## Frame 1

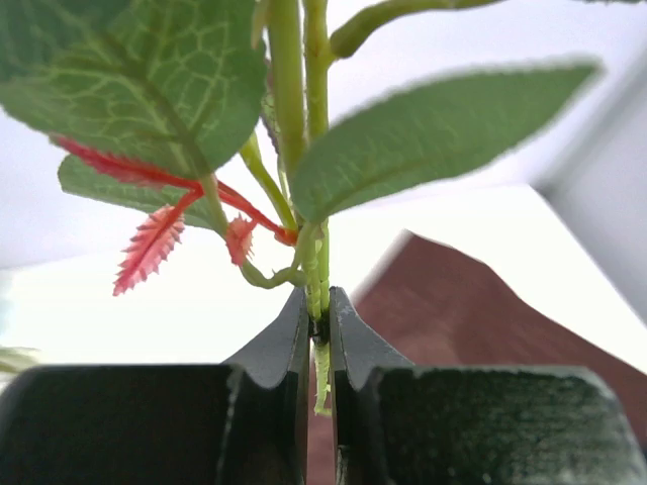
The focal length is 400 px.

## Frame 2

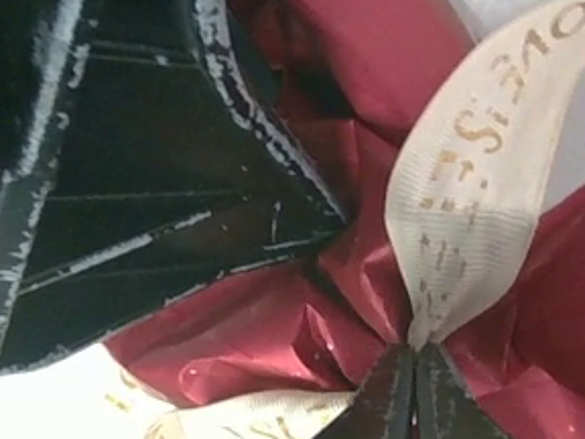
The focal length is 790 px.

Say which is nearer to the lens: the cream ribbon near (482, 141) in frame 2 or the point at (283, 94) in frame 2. The cream ribbon near (482, 141) in frame 2 sits closer.
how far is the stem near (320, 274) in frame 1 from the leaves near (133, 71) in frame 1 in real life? It's about 69 mm.
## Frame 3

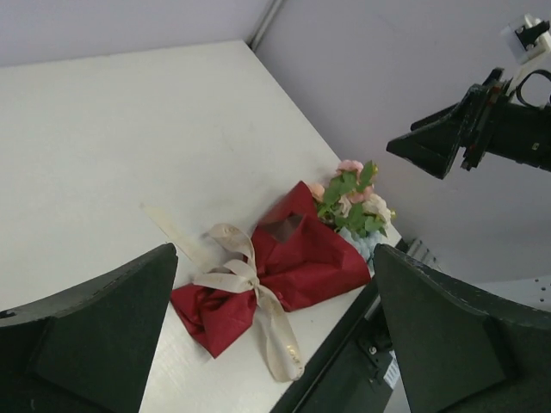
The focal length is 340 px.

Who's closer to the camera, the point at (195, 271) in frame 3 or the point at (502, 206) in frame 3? The point at (195, 271) in frame 3, it seems.
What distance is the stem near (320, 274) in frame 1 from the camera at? 114 mm, roughly.
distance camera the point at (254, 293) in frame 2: Depth: 183 mm.
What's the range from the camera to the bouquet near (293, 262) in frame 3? Around 572 mm.
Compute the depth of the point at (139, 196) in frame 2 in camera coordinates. I'd estimate 125 mm.
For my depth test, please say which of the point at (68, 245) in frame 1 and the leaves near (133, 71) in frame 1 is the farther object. The more distant is the point at (68, 245) in frame 1.
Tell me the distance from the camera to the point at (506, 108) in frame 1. About 67 mm.
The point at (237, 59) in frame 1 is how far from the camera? Roughly 66 mm.
